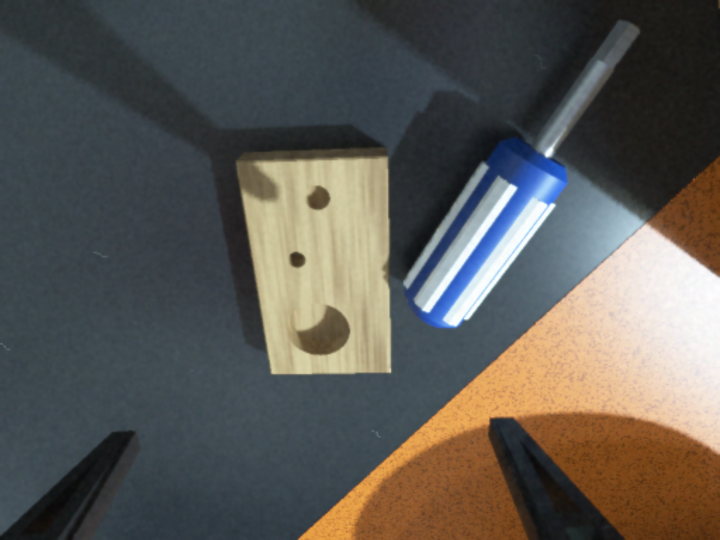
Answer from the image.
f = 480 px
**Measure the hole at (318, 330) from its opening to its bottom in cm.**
0.8

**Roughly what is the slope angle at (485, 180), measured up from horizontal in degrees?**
67

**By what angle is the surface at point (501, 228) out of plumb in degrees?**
83

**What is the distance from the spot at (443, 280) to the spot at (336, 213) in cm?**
3.8

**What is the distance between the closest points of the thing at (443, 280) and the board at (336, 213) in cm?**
0.5

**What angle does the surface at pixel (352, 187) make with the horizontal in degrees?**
0

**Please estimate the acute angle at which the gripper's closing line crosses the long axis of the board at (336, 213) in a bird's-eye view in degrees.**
89

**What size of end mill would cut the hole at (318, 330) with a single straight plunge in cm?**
2.2

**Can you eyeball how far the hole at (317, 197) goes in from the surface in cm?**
0.4

